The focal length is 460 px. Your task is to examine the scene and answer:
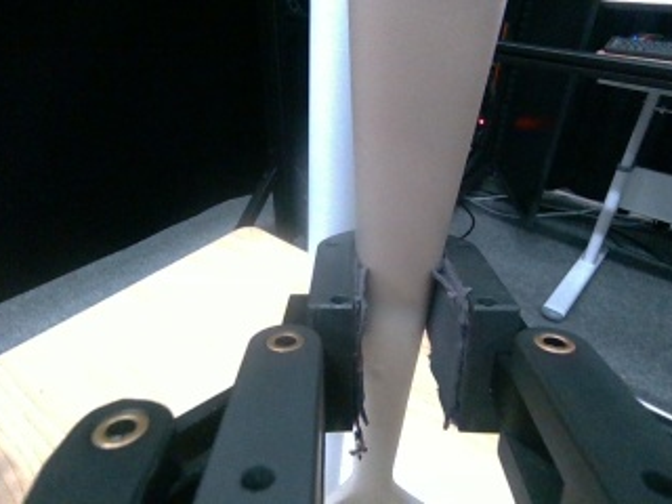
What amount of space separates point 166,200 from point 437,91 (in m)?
1.694

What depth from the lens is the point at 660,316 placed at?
4.492 feet

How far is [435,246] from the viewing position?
3.30 inches

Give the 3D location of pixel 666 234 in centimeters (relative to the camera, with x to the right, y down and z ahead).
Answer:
(129.1, -7.0, 173.5)

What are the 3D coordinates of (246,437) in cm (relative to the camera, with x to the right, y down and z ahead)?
(-1.0, 2.1, 5.3)

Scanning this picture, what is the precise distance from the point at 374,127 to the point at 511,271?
1.611m

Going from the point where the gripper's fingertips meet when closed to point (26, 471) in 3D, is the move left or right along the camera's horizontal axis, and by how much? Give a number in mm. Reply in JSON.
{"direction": "left", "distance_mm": 267}

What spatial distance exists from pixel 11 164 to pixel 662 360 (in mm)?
1835

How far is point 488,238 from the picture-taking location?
1736mm

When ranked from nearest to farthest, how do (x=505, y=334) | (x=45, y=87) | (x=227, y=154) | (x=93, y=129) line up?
(x=505, y=334) → (x=45, y=87) → (x=93, y=129) → (x=227, y=154)

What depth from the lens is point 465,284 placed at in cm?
8.0

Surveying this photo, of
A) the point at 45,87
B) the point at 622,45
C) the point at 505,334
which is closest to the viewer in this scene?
the point at 505,334

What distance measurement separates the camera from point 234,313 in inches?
20.97

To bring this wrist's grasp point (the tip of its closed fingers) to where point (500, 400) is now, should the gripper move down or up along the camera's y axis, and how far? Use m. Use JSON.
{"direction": "down", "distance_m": 0.018}

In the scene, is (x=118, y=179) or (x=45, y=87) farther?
(x=118, y=179)

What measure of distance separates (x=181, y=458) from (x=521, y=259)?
170.7cm

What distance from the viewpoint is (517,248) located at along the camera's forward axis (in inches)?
65.83

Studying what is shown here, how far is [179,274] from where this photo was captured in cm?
59.4

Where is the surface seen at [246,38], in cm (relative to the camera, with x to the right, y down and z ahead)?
(-31.2, -74.6, 159.8)

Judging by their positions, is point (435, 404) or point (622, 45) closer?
point (435, 404)

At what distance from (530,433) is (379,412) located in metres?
0.054

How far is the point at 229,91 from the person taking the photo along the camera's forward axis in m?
1.637

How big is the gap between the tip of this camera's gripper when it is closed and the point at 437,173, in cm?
4.4

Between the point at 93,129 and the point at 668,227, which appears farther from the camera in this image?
the point at 668,227

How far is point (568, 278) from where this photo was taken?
1.469 metres

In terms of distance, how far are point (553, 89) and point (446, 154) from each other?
66.06 inches

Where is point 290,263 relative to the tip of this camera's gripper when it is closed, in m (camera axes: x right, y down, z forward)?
(-0.072, 0.009, 0.501)
